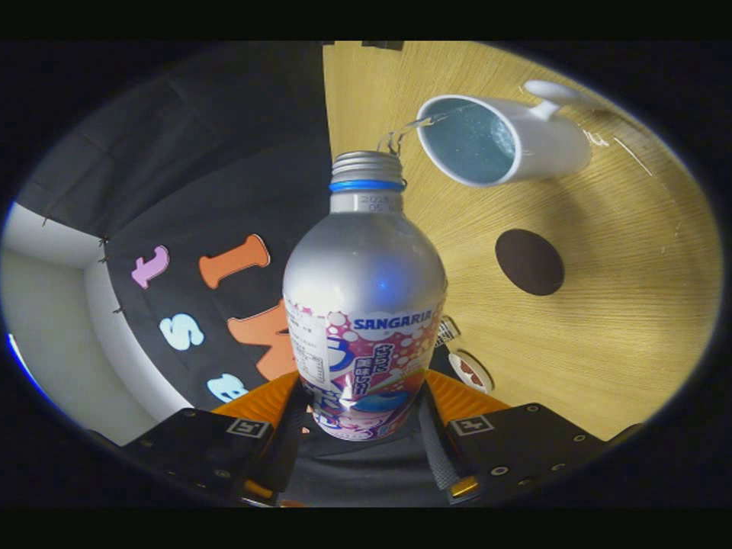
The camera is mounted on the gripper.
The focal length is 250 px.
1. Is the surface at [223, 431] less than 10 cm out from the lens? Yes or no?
yes
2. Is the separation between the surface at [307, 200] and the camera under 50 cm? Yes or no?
no
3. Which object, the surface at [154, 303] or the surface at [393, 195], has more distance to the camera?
the surface at [154, 303]
